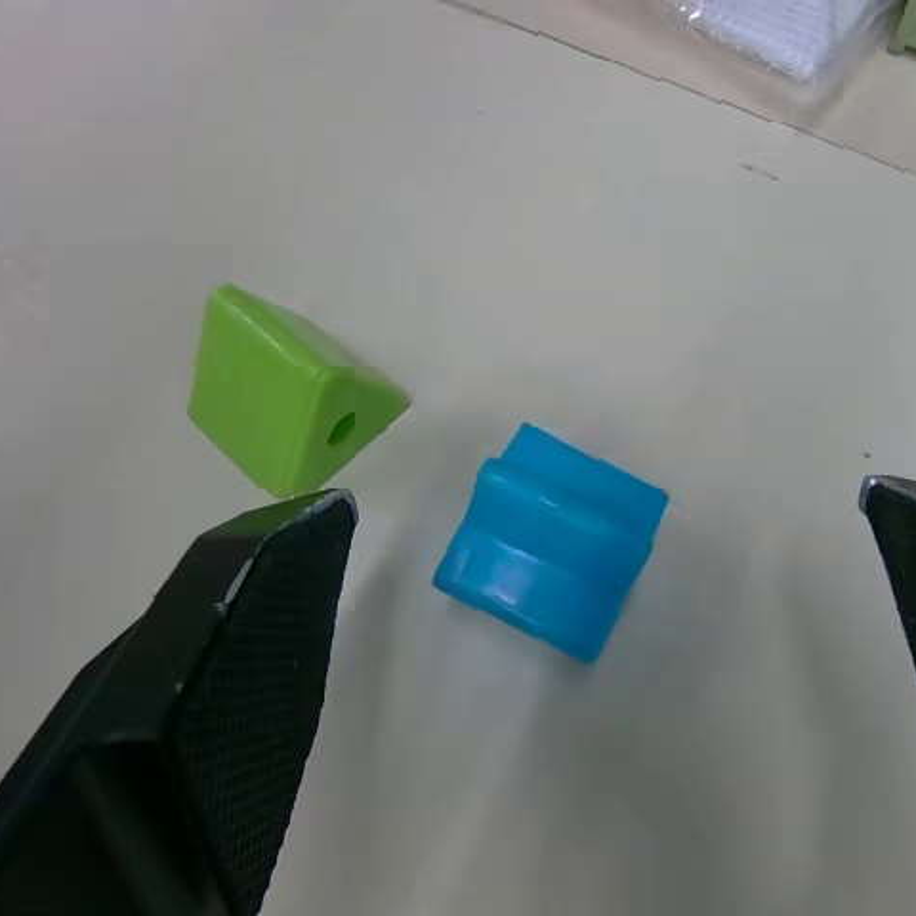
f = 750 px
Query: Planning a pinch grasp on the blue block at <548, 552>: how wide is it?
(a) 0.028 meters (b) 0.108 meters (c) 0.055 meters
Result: (a) 0.028 meters
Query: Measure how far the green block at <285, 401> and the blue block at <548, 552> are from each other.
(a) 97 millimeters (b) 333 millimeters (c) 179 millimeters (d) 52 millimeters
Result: (d) 52 millimeters
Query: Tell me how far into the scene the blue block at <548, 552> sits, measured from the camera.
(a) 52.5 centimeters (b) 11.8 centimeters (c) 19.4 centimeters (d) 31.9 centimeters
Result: (b) 11.8 centimeters
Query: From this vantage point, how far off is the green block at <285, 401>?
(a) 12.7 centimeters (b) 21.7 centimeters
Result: (a) 12.7 centimeters
